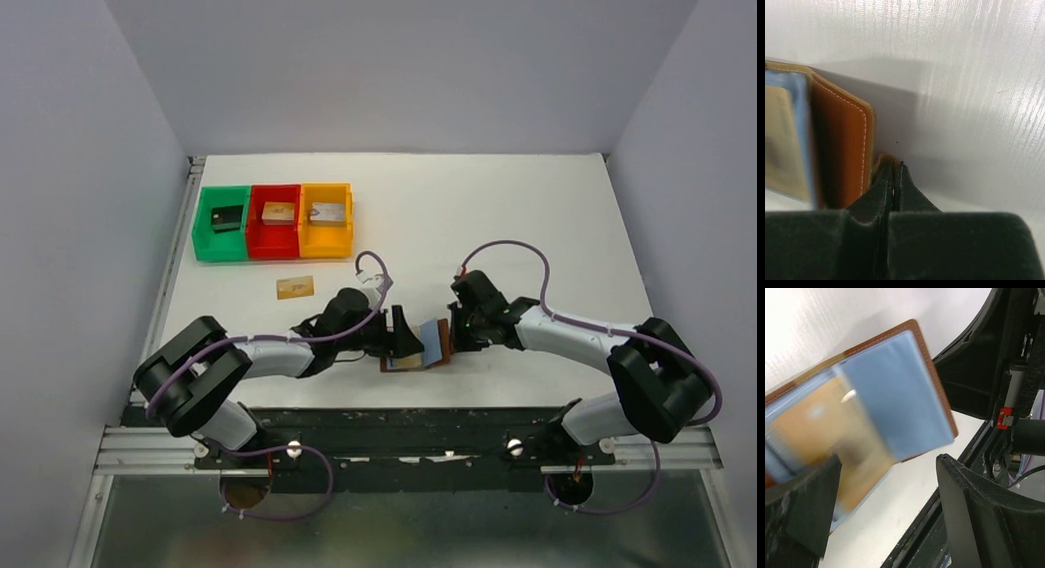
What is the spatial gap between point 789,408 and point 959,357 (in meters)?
0.120

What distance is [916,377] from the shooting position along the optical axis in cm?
15.0

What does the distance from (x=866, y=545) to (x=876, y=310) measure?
0.663ft

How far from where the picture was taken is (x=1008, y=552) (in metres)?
0.060

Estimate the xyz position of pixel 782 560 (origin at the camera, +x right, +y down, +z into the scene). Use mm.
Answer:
(-41, 44, 74)

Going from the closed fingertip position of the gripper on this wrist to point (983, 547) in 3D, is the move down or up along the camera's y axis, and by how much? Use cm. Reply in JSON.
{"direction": "down", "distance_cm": 1.7}

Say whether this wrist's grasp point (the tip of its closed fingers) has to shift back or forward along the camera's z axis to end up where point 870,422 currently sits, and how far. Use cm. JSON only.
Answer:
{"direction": "forward", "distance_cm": 2.1}

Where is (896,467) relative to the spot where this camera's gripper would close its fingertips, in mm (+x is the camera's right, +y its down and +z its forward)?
(3, 17, 71)

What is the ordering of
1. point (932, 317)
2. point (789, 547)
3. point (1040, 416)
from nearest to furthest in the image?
point (789, 547)
point (932, 317)
point (1040, 416)

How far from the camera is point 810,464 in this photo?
142mm

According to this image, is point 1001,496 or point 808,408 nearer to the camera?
point 1001,496

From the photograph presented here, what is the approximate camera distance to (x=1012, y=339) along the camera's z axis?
0.139 m

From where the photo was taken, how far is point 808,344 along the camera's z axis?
5.95 inches

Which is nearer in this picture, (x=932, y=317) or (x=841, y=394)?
(x=841, y=394)

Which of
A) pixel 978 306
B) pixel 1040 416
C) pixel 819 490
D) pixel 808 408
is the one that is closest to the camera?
pixel 819 490

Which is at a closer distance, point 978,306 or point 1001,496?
point 1001,496

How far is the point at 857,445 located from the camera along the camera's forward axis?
164mm

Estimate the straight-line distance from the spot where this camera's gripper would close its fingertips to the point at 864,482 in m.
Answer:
0.038

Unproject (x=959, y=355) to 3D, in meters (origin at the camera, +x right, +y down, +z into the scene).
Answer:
(0.040, -0.053, 0.168)

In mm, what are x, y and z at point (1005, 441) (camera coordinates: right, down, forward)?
(173, 24, 395)

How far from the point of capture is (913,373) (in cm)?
14.8

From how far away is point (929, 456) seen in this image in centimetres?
25.6

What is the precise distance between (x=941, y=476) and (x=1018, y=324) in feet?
0.323

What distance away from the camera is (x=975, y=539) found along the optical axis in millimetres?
77

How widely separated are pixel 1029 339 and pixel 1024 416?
5.2 cm

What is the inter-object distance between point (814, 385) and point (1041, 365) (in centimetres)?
13.5

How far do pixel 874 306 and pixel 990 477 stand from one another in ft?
0.984
